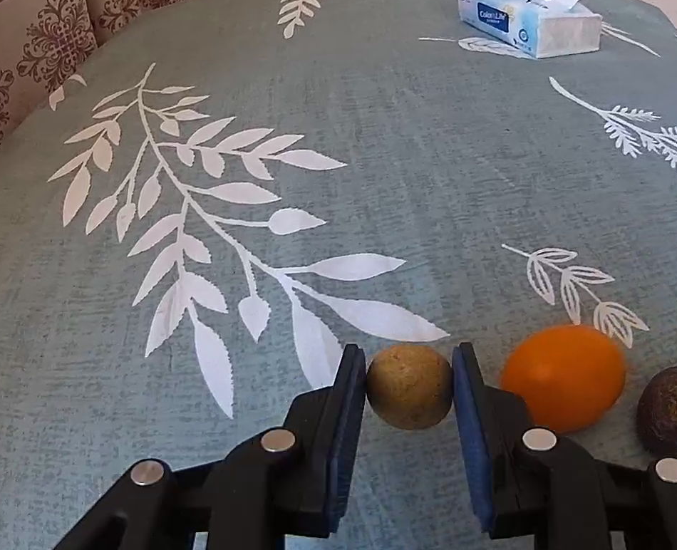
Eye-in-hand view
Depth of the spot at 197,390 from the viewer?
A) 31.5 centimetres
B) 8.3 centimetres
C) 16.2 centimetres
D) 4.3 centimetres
C)
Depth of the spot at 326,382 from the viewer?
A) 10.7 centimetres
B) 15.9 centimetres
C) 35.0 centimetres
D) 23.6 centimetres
B)
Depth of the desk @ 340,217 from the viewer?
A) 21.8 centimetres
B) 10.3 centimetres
A)
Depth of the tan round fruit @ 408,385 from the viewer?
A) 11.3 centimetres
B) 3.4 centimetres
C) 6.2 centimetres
A)
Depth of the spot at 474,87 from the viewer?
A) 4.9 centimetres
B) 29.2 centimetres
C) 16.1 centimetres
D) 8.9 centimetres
B)
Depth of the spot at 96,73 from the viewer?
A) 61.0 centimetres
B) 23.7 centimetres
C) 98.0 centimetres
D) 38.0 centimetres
D)
